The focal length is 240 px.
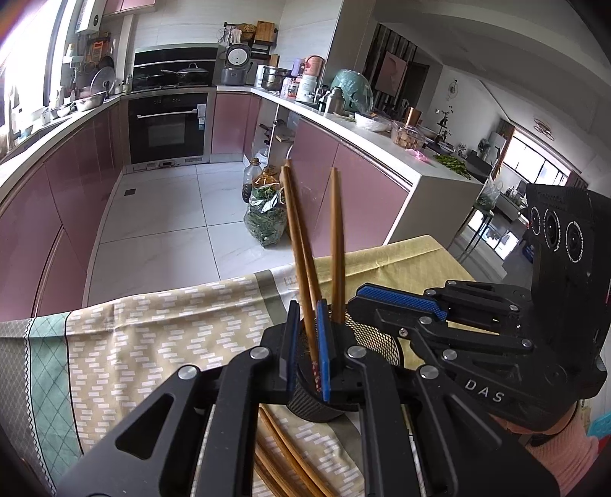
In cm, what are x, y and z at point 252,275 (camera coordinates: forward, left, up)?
(30.0, 7.3, -3.7)

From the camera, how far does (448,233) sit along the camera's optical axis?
3.381 feet

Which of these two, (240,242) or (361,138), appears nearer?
(361,138)

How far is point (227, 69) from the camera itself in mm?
1703

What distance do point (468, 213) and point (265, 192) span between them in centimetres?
114.3

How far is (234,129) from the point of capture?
6.642 ft

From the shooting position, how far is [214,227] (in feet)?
4.82

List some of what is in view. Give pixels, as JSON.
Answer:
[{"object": "round mesh holder", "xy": [378, 337]}]

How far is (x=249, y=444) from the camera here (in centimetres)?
4.4

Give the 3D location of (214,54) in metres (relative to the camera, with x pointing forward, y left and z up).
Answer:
(1.659, 0.958, 1.966)

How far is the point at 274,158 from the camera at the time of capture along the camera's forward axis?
1.67m

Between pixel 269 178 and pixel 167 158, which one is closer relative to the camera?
pixel 269 178

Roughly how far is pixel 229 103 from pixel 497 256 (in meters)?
4.17

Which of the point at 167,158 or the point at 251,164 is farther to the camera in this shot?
the point at 167,158

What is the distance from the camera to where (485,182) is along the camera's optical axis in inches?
71.55

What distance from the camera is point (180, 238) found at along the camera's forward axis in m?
1.32

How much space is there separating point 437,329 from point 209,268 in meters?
1.28

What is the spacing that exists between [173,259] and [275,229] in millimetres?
636
